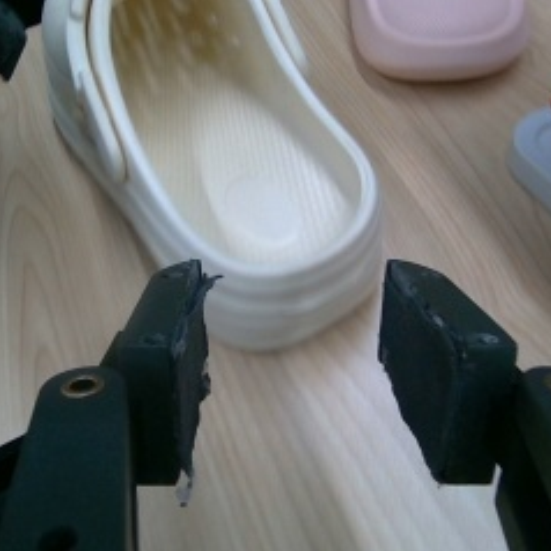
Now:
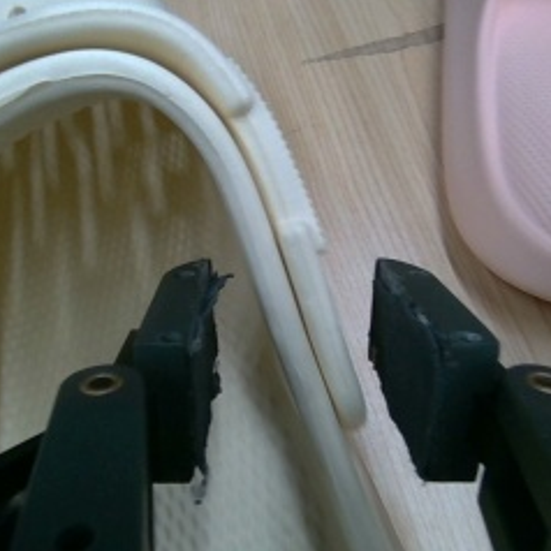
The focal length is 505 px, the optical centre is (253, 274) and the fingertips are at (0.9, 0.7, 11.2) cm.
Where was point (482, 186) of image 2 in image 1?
[366, 16]
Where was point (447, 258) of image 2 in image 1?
[361, 76]
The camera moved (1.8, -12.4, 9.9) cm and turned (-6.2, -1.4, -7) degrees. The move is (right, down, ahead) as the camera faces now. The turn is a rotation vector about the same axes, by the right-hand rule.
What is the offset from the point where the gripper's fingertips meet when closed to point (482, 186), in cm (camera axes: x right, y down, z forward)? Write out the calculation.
Same point in image 1: (366, 16)
Lens distortion: small
Without the rotation = (366, 16) rotated by (6.2, 1.4, 7) degrees = (423, -41)
Disparity in y = -41 - 186 = -227 px
Pixels from centre = -41 - 274 = -315 px
Depth = (focal length * move down - pixels from centre * move ahead) / disparity = (505 * (-12.4) - (-315) * 9.9) / (-227) = (-6262 - (-3118.5)) / (-227) = -3143.5 / (-227) = 13.8 cm
Right of the camera = (x - centre x) * depth / focal length = (482 - 253) * 13.8 / 505 = 6.3 cm
Down from the camera = (y - centre y) * depth / focal length = (186 - 274) * 13.8 / 505 = -2.4 cm
Offset = (right, down, depth) - fingertips = (6.3, -2.4, 13.8) - (0.9, 0.7, 11.2) = (5.4, -3.1, 2.6) cm
Is that point where the fingertips would close? no
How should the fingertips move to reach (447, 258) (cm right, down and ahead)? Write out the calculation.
Same point in image 1: (361, 76)
Lens distortion: small
Without the rotation = (361, 76) rotated by (6.2, 1.4, 7) degrees = (408, 25)
Disparity in y = 25 - 258 = -233 px
Pixels from centre = 25 - 274 = -249 px
Depth = (focal length * move down - pixels from centre * move ahead) / disparity = (505 * (-12.4) - (-249) * 9.9) / (-233) = (-6262 - (-2465.1)) / (-233) = -3796.9 / (-233) = 16.3 cm
Right of the camera = (x - centre x) * depth / focal length = (447 - 253) * 16.3 / 505 = 6.3 cm
Down from the camera = (y - centre y) * depth / focal length = (258 - 274) * 16.3 / 505 = -0.5 cm
Offset = (right, down, depth) - fingertips = (6.3, -0.5, 16.3) - (0.9, 0.7, 11.2) = (5.4, -1.2, 5.1) cm
Is that point where the fingertips would close? no
